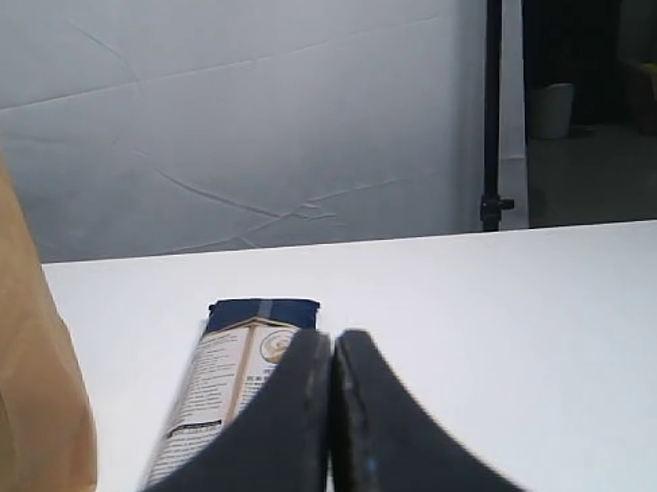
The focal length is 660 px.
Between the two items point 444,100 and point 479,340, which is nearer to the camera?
point 479,340

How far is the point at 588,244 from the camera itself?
71.7 cm

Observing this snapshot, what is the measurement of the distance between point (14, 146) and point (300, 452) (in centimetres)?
104.7

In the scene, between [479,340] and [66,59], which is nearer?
[479,340]

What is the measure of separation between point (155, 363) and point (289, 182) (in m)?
0.50

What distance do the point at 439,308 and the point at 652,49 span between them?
9.761 ft

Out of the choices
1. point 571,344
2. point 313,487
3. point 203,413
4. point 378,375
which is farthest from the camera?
point 571,344

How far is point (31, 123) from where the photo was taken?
0.98 m

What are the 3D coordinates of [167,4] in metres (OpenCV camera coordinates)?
(-0.222, -0.334, 0.912)

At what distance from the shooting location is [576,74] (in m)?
3.13

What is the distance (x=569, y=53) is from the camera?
3.09 metres

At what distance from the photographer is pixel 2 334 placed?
332 millimetres

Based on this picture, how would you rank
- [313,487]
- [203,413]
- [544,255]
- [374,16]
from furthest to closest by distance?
[374,16], [544,255], [203,413], [313,487]

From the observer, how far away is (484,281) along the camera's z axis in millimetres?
658

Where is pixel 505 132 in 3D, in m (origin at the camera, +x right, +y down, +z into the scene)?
(0.261, -0.168, 0.984)

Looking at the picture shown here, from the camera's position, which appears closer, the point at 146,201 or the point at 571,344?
the point at 571,344

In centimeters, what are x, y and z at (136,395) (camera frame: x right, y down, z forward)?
(-15.0, 11.7, 52.4)

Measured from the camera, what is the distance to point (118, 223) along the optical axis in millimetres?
1044

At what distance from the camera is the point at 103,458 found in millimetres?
461

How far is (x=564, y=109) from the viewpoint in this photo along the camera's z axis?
124.68 inches

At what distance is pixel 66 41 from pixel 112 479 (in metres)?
0.70

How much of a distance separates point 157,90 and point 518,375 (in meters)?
0.68

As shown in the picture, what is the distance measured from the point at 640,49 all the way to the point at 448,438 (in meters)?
3.43
